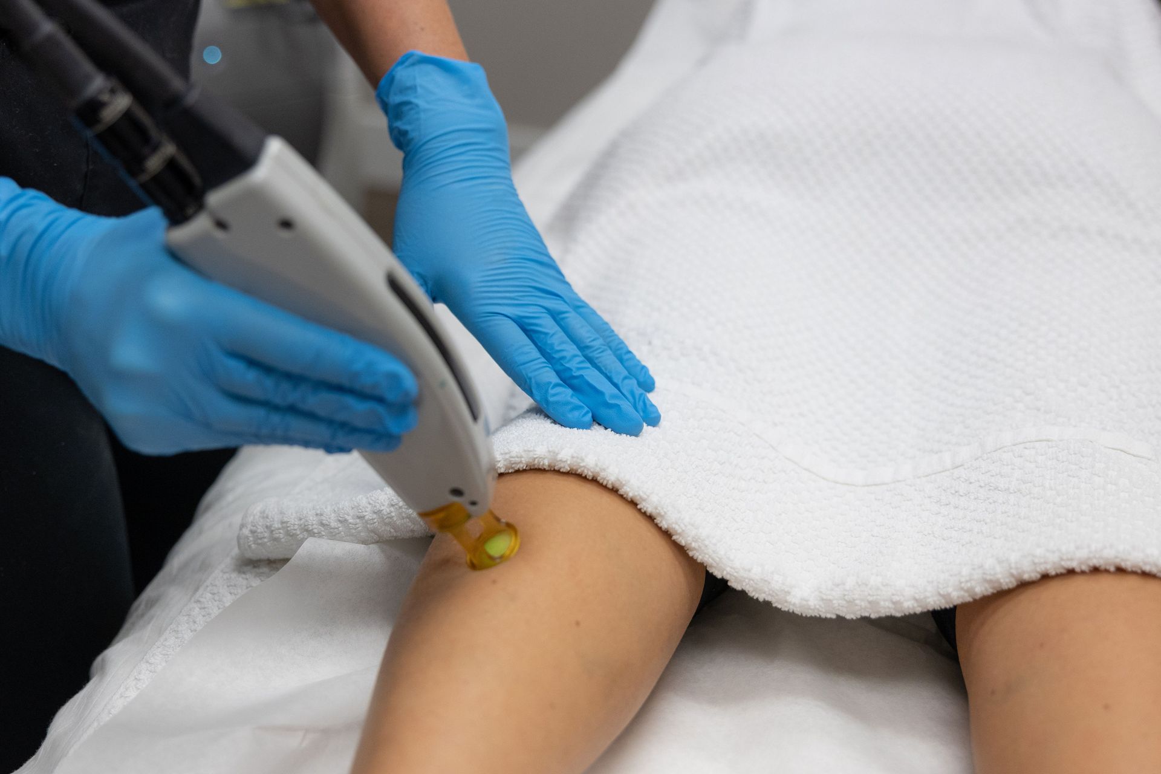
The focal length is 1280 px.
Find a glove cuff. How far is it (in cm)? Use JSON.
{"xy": [439, 103], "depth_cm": 78.5}
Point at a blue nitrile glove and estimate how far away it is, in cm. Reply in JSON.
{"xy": [498, 250], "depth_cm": 73.3}
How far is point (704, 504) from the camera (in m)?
0.624
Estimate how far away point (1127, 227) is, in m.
0.769
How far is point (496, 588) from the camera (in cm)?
57.3
